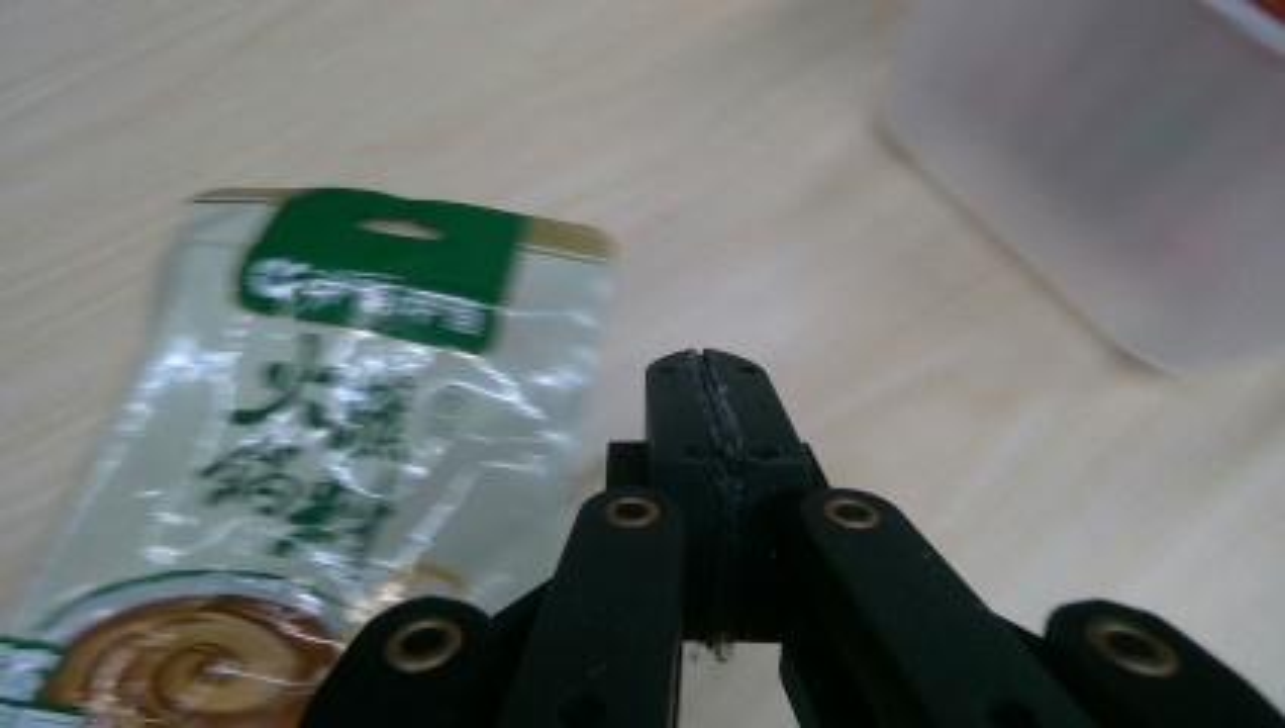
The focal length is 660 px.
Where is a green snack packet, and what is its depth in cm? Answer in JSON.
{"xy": [340, 441], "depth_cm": 16.9}
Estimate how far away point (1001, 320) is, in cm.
19.5
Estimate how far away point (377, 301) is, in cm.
18.7
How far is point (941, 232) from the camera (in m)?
0.21
